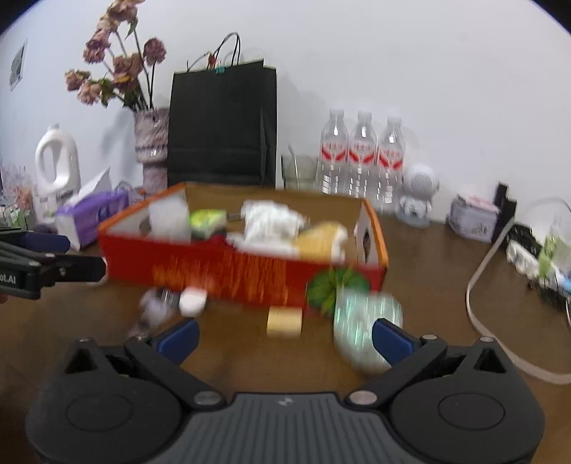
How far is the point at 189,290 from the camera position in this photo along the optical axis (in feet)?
0.895

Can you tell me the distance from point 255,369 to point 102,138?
3.447 ft

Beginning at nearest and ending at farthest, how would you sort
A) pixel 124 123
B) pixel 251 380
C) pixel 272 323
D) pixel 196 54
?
pixel 251 380 → pixel 272 323 → pixel 196 54 → pixel 124 123

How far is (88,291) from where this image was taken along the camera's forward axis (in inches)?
10.82

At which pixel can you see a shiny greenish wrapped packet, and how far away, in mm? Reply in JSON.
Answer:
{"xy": [364, 321], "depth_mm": 197}

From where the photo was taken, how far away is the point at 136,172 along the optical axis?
0.793 metres

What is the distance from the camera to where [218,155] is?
56.1cm

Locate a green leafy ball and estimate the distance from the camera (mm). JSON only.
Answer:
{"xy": [335, 286], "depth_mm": 235}

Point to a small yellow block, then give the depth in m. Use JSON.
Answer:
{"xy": [284, 321], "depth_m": 0.242}

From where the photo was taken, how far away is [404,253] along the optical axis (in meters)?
0.411

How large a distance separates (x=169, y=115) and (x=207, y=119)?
0.370ft

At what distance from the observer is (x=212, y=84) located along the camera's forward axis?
1.632 ft

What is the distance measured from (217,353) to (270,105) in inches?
20.49

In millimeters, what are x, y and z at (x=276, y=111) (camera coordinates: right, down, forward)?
(-24, -345, 563)

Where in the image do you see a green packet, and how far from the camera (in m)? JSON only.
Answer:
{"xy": [209, 218], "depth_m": 0.385}

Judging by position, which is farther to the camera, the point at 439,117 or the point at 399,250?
the point at 439,117

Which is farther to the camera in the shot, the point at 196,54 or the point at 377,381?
the point at 196,54

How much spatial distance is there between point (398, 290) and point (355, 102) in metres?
0.452

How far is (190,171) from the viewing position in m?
0.592

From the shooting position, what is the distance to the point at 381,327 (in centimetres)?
12.6

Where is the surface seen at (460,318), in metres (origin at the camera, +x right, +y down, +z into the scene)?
(0.208, 0.073, 0.264)
